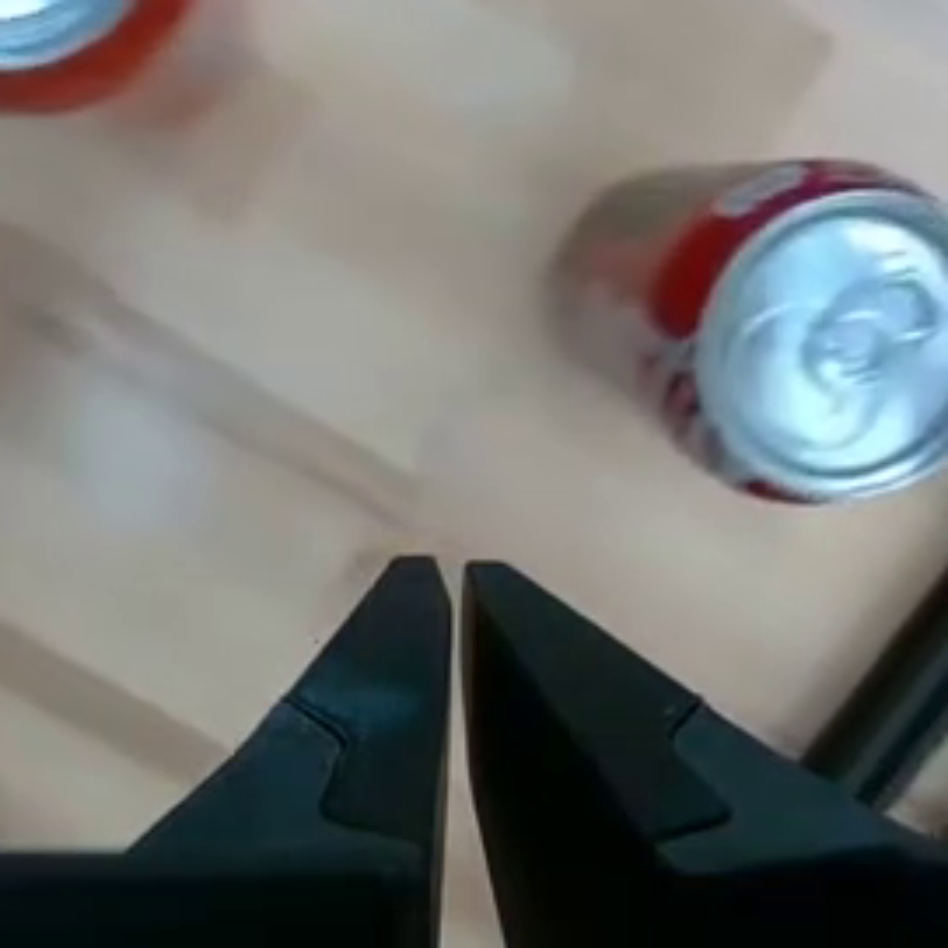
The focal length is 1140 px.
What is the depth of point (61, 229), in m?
0.313
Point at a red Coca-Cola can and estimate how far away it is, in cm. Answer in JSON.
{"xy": [781, 299], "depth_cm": 19.6}
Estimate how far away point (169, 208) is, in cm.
31.2
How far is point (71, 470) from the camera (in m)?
0.327
